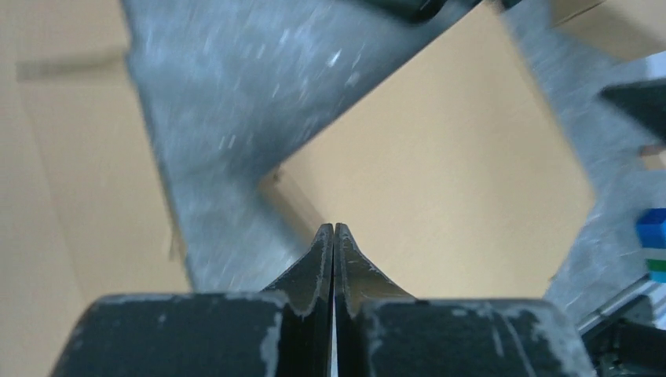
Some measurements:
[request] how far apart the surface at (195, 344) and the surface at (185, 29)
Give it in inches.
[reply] Around 10.7 inches.
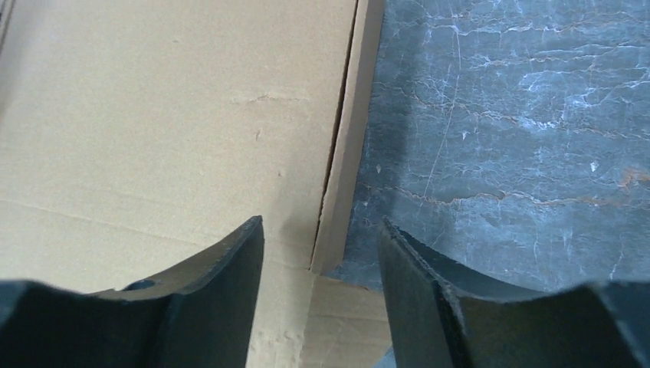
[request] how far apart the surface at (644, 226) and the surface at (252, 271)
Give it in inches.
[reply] Around 8.3 inches.
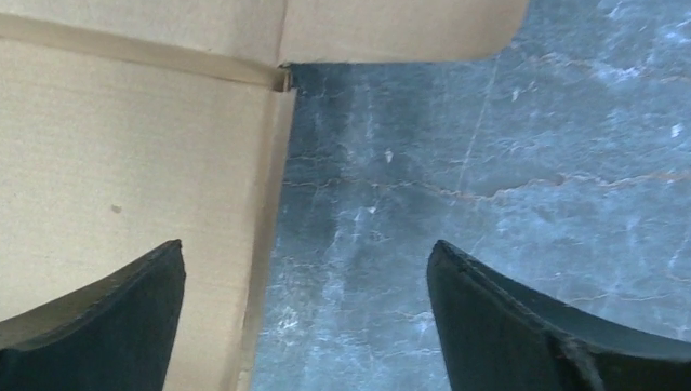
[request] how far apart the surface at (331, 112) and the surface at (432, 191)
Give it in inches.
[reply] Around 2.2 inches.
